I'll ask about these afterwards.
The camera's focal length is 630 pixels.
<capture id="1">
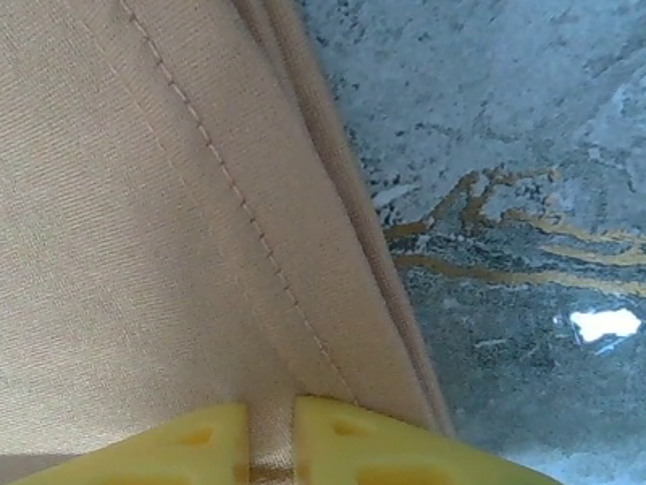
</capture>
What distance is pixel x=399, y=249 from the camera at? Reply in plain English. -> The camera is 0.085 metres from pixel x=399, y=249.
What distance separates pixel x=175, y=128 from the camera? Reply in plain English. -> That's 0.075 metres.
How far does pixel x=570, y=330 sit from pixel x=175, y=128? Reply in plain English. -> Around 0.058 metres, point to point.
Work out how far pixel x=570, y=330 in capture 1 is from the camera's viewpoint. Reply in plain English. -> 0.088 metres.
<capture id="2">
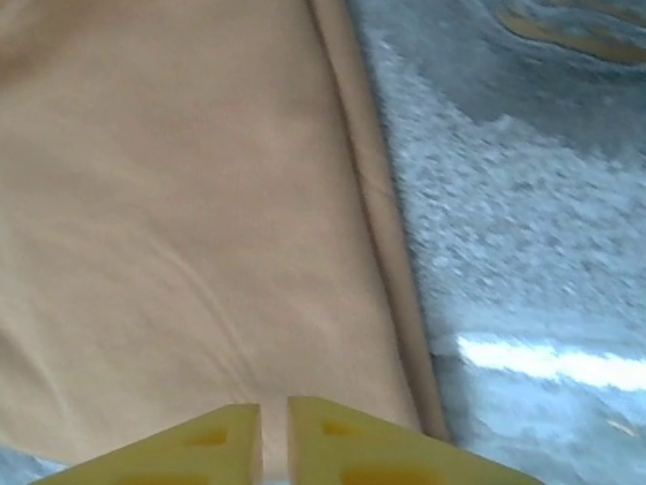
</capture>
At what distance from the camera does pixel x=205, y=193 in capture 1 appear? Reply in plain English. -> Roughly 0.079 metres from the viewpoint.
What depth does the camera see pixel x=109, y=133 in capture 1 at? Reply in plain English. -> Close to 0.076 metres.
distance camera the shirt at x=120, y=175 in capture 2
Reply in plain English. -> Approximately 0.155 metres.
